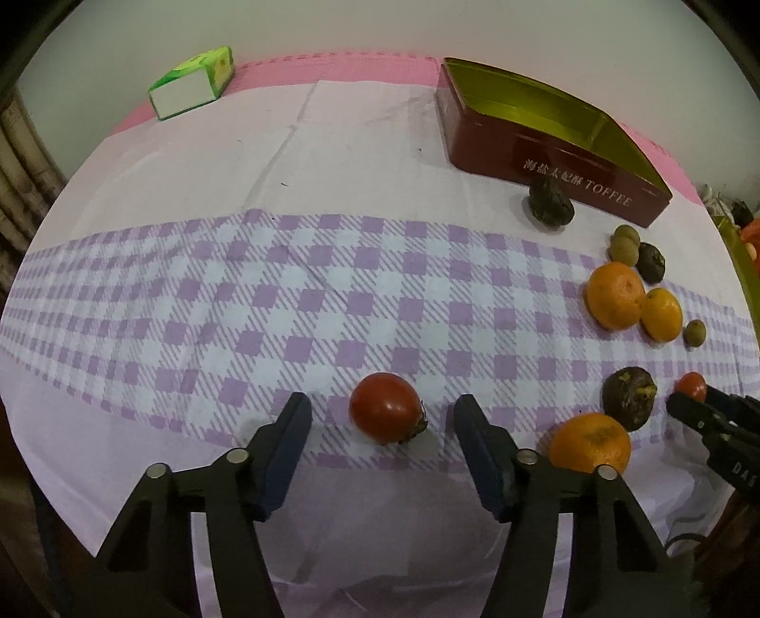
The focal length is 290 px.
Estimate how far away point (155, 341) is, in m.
0.128
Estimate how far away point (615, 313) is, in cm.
12.8
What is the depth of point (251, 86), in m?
0.272
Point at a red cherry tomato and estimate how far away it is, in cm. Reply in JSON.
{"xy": [384, 406], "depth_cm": 10.3}
